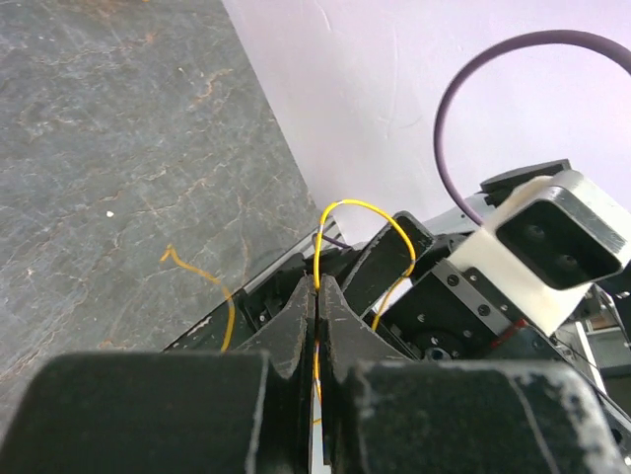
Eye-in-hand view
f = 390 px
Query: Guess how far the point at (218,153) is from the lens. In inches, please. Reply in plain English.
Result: Measured from the camera, the point at (218,153) is 23.1 in away.
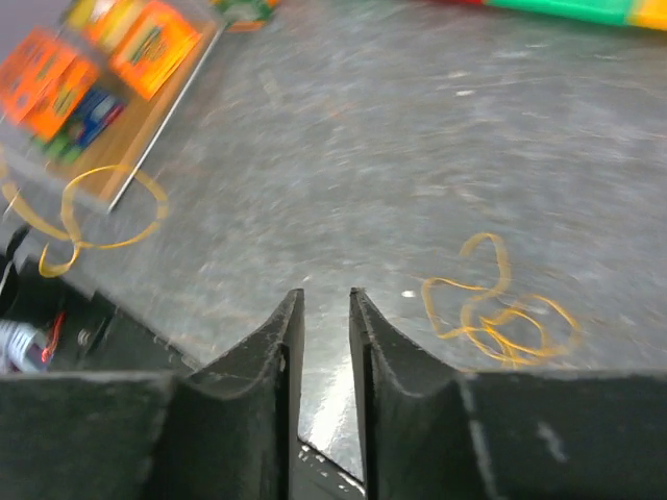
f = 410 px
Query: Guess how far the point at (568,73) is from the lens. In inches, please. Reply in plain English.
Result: Measured from the camera, the point at (568,73) is 13.8 in away.
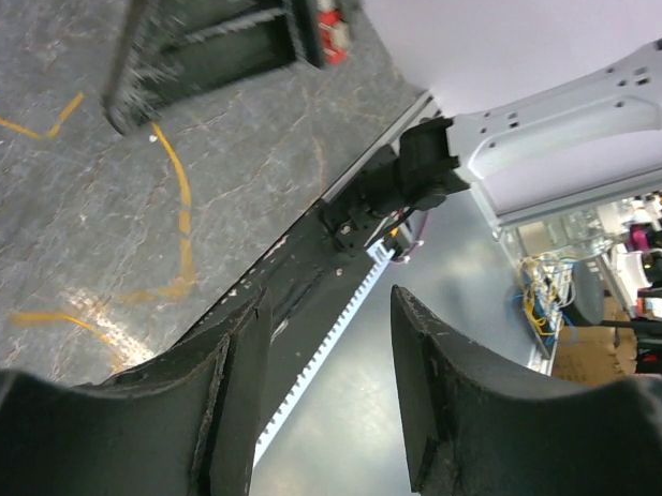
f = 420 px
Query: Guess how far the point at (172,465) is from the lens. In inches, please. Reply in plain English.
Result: Measured from the camera, the point at (172,465) is 2.4 in away.
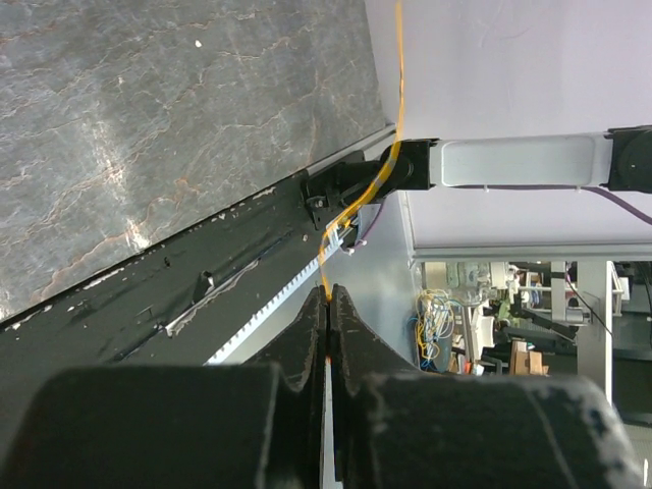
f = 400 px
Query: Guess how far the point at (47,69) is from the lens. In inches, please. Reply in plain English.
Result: Measured from the camera, the point at (47,69) is 9.9 in away.
